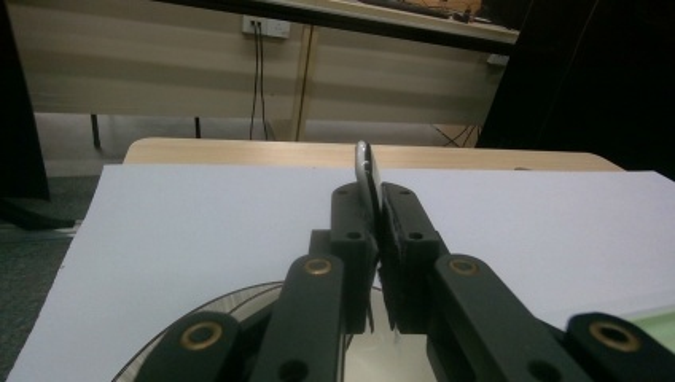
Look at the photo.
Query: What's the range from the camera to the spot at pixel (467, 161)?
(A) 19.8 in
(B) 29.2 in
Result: A
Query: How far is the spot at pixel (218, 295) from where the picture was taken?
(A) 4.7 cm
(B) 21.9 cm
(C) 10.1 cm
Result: B
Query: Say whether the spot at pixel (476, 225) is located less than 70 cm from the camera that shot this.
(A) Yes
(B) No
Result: A
